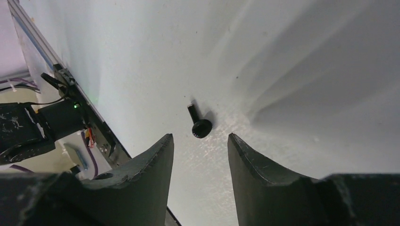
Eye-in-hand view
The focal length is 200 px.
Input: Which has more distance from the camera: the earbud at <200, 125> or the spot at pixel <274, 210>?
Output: earbud at <200, 125>
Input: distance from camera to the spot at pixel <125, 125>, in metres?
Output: 0.30
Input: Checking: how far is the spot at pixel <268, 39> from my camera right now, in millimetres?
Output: 114
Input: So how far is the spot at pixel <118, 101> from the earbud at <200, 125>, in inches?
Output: 6
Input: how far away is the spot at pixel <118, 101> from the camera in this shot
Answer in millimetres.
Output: 282
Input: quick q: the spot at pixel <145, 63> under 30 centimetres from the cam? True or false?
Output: true
